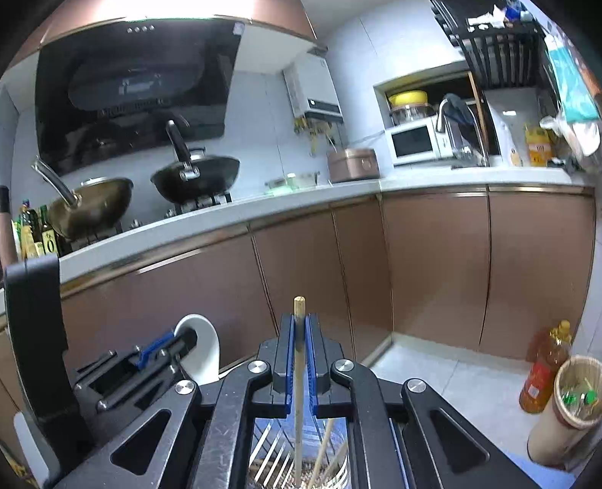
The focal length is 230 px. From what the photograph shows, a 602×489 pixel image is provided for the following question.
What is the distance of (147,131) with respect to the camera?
74.4 centimetres

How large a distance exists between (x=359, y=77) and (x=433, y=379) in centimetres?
182.4

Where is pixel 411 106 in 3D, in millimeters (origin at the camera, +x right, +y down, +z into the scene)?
(675, -858, 1136)

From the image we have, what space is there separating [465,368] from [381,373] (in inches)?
15.39

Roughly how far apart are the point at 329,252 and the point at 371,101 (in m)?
1.212

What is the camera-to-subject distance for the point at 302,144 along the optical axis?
137.8 cm

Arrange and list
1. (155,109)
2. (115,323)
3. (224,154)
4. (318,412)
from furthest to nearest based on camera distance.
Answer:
(224,154) → (155,109) → (115,323) → (318,412)

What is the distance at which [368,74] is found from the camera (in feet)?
4.074

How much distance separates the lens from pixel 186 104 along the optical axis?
768 mm

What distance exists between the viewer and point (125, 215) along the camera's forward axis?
782mm

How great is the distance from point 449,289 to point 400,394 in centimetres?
90.2

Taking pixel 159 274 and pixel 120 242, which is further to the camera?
pixel 159 274

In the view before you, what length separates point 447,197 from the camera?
696mm

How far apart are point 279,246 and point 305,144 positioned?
3.362 ft

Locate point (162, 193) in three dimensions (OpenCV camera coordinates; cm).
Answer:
(-46.6, -18.2, 68.1)

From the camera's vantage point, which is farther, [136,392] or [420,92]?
[420,92]

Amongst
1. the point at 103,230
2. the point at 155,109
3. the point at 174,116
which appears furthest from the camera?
the point at 174,116

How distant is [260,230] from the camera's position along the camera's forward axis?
56.7cm

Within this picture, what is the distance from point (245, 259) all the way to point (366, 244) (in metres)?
0.490

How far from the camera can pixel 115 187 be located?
1.593ft

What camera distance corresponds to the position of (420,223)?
2.659 ft

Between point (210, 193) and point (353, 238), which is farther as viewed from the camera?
point (353, 238)

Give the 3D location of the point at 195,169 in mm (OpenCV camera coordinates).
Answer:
(-308, -225, 613)
